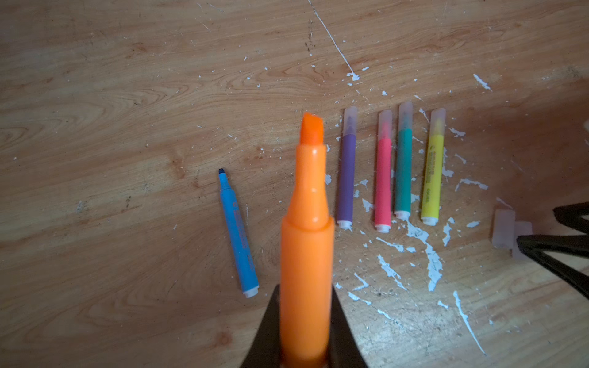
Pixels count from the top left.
1. In this picture, how far from the camera is the surface at (x=332, y=328)?
approximately 74 mm
2. depth from camera for the blue pen @ (x=238, y=235)
approximately 200 mm
3. Find the distance between the uncapped orange pen @ (x=306, y=239) and the camera.
approximately 52 mm
4. I need to know: is the surface at (x=457, y=244) nearer the camera than the surface at (x=416, y=136) is? Write 1 for yes and 0 for no.
1
5. which is deeper the surface at (x=216, y=122) or the surface at (x=392, y=321)
the surface at (x=216, y=122)
6. The surface at (x=392, y=321) from the blue pen @ (x=238, y=235), distance?
approximately 163 mm
7. So how far away from us is the surface at (x=383, y=140) in this picture?
approximately 237 mm
